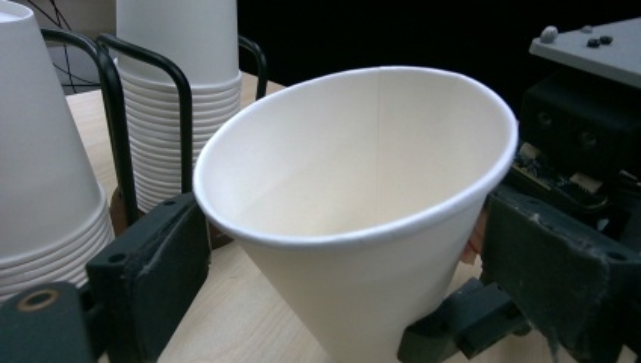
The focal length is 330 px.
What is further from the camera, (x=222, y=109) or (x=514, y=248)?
(x=222, y=109)

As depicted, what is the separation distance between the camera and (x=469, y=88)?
0.290 ft

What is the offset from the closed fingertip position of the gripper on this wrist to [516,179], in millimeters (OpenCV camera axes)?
(83, -9, 41)

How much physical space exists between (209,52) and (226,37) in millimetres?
14

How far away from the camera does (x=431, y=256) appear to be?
6.6 centimetres

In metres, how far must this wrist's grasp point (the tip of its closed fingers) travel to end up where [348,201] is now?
0.018

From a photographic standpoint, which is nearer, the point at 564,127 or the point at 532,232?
the point at 532,232

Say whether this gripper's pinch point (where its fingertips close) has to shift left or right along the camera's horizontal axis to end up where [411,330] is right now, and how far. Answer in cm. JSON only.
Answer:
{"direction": "right", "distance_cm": 1.9}

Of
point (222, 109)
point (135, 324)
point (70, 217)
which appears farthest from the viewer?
point (222, 109)

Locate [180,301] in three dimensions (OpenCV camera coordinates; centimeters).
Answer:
(-3.3, 2.8, 7.7)

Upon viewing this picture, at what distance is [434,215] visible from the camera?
57 mm

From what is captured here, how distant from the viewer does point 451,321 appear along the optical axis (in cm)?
10.3

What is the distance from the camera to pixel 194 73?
177 mm

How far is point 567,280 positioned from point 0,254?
0.619 ft

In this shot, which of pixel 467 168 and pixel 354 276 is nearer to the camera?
pixel 354 276

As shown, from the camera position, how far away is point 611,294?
2.26 inches

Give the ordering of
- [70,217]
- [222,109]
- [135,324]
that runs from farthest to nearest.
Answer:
1. [222,109]
2. [70,217]
3. [135,324]

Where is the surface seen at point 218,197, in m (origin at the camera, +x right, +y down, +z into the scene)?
(-0.027, 0.004, 0.085)

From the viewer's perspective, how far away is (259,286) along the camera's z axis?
21.0 centimetres

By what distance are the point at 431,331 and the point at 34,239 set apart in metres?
0.160

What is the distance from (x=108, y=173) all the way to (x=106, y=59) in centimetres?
16.7

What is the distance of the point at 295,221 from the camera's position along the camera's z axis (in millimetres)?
116

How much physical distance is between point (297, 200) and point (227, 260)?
128 mm

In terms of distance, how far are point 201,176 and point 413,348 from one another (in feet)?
0.276

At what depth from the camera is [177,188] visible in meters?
0.207

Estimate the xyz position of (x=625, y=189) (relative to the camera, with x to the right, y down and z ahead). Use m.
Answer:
(0.133, 0.003, 0.142)

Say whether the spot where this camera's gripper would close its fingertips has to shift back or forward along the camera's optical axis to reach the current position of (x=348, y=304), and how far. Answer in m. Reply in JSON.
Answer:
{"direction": "back", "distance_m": 0.029}
